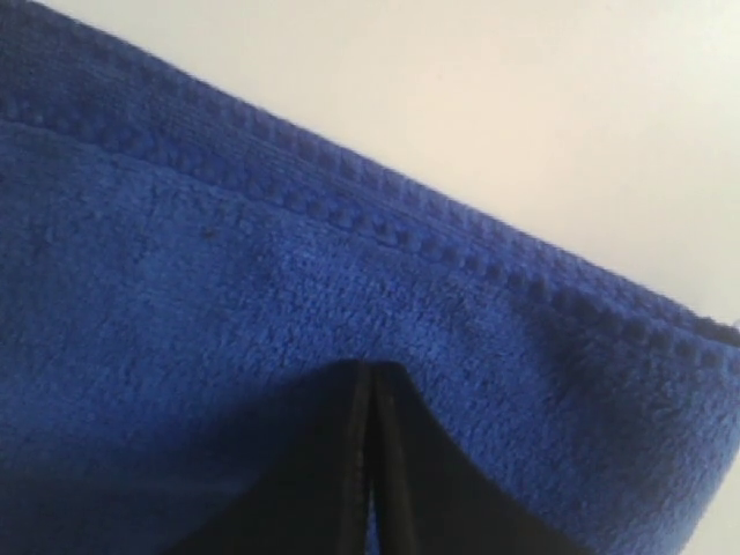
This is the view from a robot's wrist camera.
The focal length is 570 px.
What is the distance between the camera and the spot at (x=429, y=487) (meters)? Approx. 0.073 m
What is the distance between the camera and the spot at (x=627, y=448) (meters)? Approx. 0.114 m
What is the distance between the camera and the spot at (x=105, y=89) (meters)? Approx. 0.118 m
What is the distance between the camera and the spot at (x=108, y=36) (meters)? Approx. 0.118 m
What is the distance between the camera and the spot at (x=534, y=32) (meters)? Approx. 0.121 m
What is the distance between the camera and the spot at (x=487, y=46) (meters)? Approx. 0.121 m
